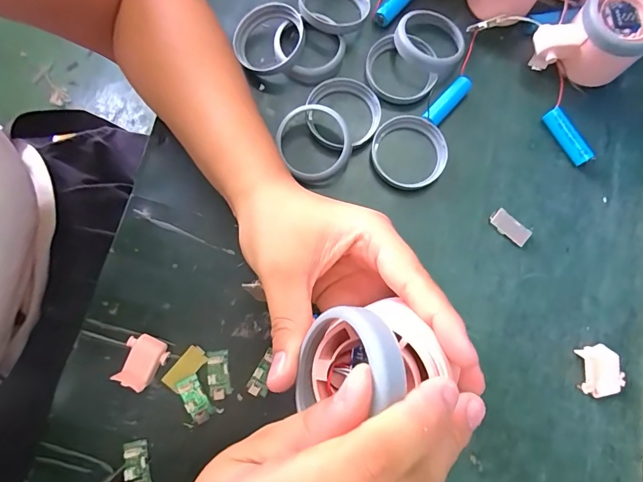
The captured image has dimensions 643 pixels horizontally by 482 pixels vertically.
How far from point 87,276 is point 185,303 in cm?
12.9

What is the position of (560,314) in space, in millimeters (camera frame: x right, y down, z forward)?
(179, 55, 291)

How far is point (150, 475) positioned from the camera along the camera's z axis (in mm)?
267

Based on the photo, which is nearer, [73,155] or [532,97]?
[532,97]

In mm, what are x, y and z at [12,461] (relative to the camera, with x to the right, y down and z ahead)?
(-300, 215, 399)

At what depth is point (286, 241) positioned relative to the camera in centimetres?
19.3

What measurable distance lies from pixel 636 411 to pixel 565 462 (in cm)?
6.4

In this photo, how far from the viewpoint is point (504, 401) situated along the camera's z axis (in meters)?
0.28

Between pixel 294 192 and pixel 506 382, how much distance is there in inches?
8.01

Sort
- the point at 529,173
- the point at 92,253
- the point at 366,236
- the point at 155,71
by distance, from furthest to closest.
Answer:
the point at 92,253
the point at 529,173
the point at 155,71
the point at 366,236

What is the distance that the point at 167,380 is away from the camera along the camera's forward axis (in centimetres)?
27.5

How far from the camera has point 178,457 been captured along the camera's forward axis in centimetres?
27.0

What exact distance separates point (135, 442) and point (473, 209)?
0.29 metres

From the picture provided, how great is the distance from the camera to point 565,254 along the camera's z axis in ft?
0.99

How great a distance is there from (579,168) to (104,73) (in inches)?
49.32

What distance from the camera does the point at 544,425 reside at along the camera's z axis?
27.5cm

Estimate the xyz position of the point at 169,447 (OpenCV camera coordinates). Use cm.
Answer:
(-10.2, 13.9, 27.2)

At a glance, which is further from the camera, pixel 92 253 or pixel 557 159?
pixel 92 253

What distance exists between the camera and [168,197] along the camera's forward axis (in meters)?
0.31

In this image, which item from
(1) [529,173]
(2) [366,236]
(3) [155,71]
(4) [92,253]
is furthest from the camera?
(4) [92,253]

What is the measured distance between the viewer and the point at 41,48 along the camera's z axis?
1113mm

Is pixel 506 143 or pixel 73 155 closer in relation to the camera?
pixel 506 143

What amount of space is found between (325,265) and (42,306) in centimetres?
28.1
